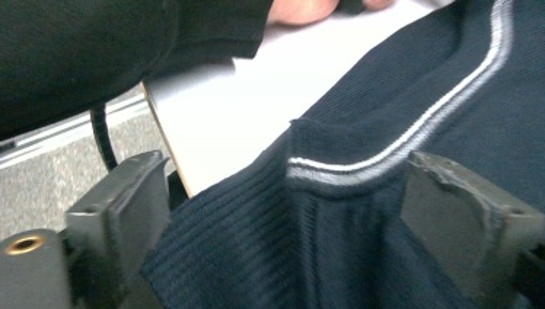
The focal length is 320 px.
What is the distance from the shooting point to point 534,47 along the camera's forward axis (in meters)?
0.17

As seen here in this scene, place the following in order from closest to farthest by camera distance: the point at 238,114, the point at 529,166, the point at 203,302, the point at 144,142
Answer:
the point at 203,302 → the point at 529,166 → the point at 238,114 → the point at 144,142

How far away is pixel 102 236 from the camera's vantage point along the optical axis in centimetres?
6.4

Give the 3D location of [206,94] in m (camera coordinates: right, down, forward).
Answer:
(-0.037, -0.034, 0.176)

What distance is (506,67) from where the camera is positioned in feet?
0.53

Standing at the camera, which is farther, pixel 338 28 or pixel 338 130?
pixel 338 28

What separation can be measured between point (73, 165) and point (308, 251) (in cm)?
102.1

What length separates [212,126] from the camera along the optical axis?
0.540ft

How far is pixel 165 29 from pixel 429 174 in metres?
0.13

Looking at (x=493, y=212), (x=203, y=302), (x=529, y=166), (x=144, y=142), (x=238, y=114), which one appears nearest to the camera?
(x=493, y=212)

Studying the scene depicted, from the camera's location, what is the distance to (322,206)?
108mm

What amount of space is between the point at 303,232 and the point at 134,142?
97.9 centimetres

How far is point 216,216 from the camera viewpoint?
12.1 centimetres

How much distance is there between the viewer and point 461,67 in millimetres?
160

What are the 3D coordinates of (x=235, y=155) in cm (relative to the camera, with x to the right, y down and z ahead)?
(-1.8, 0.0, 15.5)

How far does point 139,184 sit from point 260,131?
91mm

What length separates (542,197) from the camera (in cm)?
12.3

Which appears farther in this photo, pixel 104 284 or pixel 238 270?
pixel 238 270

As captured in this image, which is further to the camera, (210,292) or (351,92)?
(351,92)

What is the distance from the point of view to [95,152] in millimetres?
948

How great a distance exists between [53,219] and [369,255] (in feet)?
3.17

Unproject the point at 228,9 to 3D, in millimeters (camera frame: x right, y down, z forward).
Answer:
(-23, -73, 159)

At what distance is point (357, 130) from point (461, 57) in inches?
3.22
